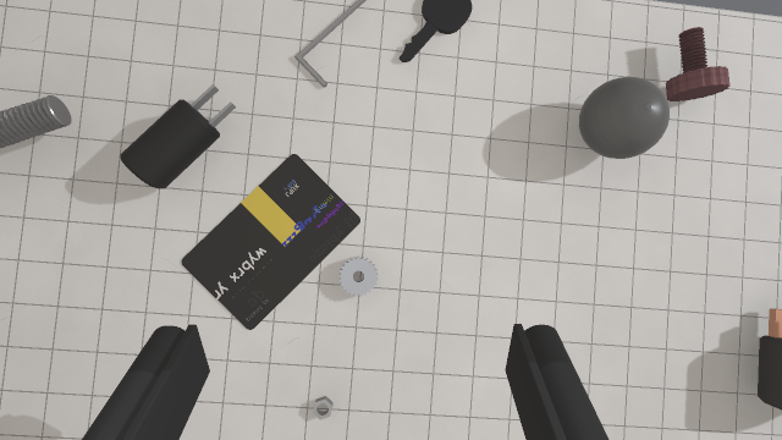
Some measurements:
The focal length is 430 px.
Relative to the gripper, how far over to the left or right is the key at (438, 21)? Right by 3.7 cm.
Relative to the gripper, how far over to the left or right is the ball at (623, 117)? Right by 12.5 cm.
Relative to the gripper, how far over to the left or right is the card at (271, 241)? Left by 5.5 cm.
